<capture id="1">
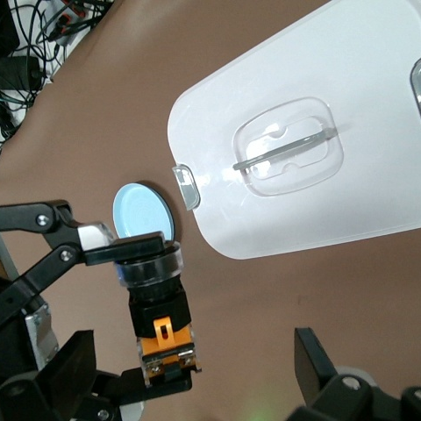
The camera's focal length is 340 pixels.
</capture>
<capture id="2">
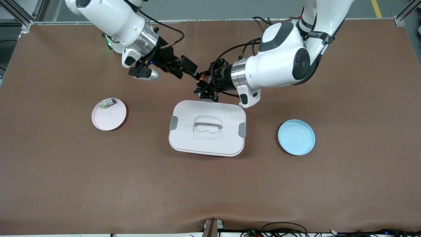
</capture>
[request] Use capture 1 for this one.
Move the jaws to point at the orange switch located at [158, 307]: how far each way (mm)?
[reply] 20 to the left / 7 up
